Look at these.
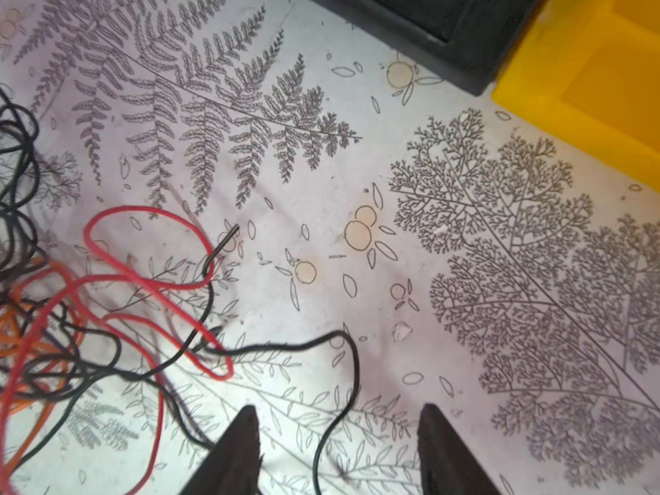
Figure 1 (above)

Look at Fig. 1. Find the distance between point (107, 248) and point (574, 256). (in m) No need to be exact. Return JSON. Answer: {"value_m": 0.18}
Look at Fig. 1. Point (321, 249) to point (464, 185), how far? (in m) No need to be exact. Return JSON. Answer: {"value_m": 0.06}
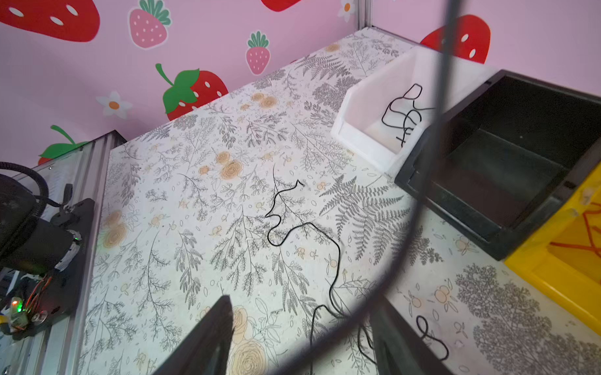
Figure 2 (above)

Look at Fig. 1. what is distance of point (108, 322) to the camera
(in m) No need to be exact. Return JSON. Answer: {"value_m": 0.15}
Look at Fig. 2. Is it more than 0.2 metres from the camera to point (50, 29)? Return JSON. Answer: {"value": true}
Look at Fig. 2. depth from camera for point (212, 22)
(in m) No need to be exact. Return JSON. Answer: {"value_m": 0.49}
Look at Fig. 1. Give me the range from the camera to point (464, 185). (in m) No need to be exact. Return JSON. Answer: {"value_m": 0.13}
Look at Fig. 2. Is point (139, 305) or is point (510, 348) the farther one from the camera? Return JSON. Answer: {"value": "point (139, 305)"}
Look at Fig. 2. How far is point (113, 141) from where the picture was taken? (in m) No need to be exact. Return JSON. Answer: {"value_m": 0.53}
